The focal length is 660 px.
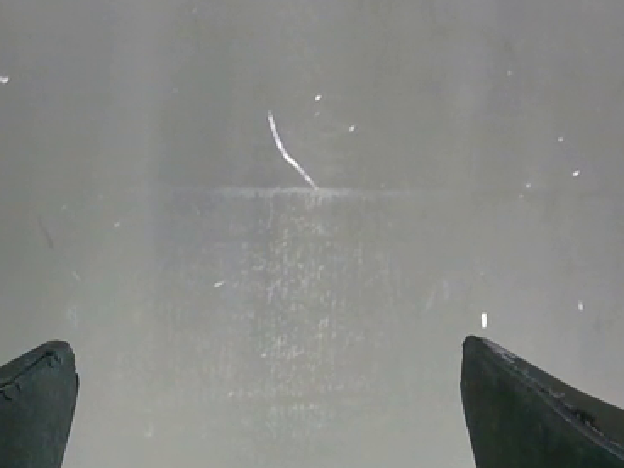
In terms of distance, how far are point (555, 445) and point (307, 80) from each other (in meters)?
0.221

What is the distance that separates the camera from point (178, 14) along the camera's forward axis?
27.1 cm

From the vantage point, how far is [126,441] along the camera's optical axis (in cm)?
28.3

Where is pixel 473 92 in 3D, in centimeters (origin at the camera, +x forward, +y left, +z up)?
(32.7, -7.7, 6.7)

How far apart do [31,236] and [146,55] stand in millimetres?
87

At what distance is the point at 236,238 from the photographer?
0.955 ft

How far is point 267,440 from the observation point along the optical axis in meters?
0.309

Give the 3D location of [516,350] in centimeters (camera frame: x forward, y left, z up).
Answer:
(35.7, -10.8, -6.2)

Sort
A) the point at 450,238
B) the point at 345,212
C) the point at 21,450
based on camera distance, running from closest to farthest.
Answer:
the point at 21,450
the point at 345,212
the point at 450,238

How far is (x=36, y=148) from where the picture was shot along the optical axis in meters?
0.256

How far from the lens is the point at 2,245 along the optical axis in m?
0.255

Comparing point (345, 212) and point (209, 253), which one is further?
point (345, 212)

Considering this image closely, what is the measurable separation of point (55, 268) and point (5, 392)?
6.57 inches

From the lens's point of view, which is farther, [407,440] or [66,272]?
[407,440]

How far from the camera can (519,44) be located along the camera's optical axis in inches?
13.12

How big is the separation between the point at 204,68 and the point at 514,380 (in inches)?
7.95

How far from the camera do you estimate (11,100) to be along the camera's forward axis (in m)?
0.250

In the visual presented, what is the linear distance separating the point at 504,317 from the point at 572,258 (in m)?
0.050

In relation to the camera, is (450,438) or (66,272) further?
(450,438)

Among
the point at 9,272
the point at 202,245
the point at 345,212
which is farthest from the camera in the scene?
the point at 345,212

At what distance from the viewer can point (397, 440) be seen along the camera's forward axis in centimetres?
33.6

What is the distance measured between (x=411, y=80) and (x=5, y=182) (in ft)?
0.601

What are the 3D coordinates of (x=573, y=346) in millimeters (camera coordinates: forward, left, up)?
(371, -143, -62)
